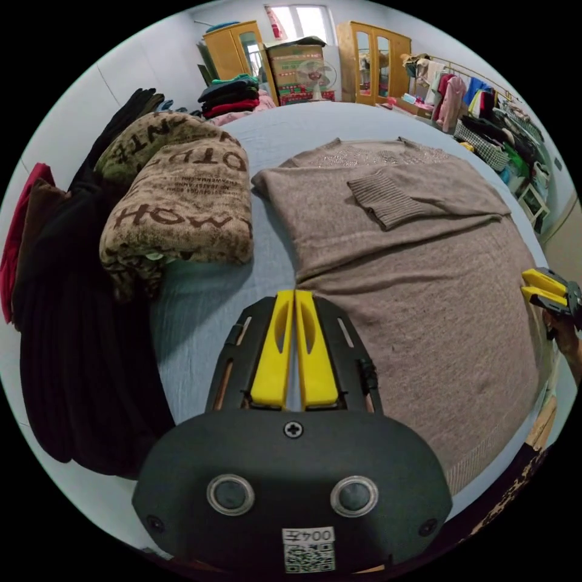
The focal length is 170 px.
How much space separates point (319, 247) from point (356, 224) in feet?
0.204

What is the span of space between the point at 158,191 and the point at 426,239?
0.335 meters

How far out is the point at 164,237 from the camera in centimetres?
12.5

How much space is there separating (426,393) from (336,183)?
11.70 inches

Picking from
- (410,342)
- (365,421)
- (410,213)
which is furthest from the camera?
(410,213)

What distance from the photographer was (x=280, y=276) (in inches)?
7.76

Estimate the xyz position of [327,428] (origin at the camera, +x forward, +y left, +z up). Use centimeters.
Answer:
(4.6, -1.1, -4.3)

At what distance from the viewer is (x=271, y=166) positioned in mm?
275

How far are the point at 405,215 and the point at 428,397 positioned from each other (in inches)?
8.86

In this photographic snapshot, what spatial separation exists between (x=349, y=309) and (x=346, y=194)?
16.6 centimetres

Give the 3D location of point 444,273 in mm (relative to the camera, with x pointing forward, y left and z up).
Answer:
(164, -189, 30)

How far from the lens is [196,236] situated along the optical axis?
142 millimetres

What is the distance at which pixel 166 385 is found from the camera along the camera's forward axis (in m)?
0.173

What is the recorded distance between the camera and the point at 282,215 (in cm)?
19.9

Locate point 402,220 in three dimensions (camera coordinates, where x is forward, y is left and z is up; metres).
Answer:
(0.189, -0.145, 0.101)

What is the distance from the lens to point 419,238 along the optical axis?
0.178 meters

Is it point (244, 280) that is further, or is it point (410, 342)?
point (244, 280)

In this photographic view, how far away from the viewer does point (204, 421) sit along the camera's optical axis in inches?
1.79

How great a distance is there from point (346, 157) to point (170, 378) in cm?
46.4

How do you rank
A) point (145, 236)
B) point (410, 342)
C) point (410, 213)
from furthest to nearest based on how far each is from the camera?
point (410, 213), point (410, 342), point (145, 236)

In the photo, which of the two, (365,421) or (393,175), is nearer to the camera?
(365,421)

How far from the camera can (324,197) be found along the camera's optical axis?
215mm

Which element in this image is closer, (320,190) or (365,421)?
(365,421)
